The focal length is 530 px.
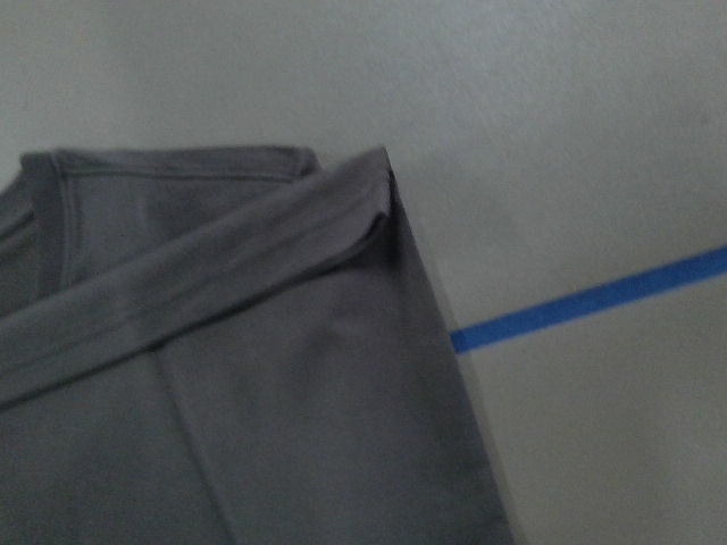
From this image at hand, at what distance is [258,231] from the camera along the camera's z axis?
0.758 feet

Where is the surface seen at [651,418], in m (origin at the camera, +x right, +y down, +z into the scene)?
(0.109, 0.056, 0.199)

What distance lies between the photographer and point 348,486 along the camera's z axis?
0.225 meters

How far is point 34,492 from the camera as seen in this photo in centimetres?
26.6

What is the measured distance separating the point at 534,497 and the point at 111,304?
0.688 feet

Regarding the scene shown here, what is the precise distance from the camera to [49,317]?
0.267 metres

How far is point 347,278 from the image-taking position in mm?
228

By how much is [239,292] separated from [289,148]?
0.069 metres

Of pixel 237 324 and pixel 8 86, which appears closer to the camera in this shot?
pixel 237 324

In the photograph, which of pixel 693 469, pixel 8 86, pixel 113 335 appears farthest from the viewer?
pixel 8 86

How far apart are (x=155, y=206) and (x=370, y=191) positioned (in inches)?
4.10

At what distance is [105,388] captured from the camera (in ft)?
0.844

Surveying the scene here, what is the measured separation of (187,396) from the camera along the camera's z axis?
0.245 m

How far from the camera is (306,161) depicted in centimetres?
23.5

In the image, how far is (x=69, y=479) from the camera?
26.1cm

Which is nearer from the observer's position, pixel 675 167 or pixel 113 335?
pixel 675 167

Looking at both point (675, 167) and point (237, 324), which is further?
point (237, 324)

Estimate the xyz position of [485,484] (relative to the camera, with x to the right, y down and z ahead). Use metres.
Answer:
(0.049, 0.086, 0.212)

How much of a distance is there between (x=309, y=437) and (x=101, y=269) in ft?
0.431

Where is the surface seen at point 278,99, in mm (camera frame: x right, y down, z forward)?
(-40, -79, 241)

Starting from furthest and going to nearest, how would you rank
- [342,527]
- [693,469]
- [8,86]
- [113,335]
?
[8,86], [113,335], [342,527], [693,469]

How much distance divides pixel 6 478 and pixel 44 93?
20.2cm

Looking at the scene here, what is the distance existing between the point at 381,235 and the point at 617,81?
112mm
